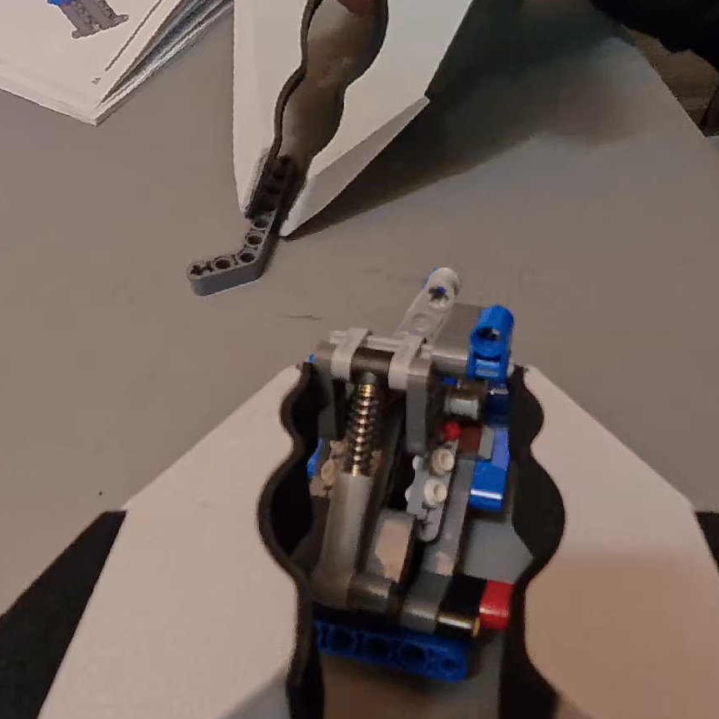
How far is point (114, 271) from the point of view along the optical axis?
0.766ft

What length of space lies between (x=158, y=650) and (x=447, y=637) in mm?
80

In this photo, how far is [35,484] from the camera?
0.186 meters

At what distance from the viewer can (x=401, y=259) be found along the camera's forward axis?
23.7 cm

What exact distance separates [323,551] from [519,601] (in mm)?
60

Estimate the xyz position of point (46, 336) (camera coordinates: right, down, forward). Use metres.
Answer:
(-0.094, -0.005, 0.217)

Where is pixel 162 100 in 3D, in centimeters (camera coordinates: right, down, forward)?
(-7.6, -10.0, 29.0)

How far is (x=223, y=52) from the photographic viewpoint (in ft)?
1.016

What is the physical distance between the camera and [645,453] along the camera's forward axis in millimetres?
189

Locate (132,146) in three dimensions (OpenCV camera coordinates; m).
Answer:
(-0.083, -0.077, 0.272)

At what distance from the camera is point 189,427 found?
0.196 metres

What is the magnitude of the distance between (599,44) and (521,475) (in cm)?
28.4

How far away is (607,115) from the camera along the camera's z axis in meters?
0.287

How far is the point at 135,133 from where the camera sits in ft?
0.909

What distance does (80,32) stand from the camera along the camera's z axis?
0.300m
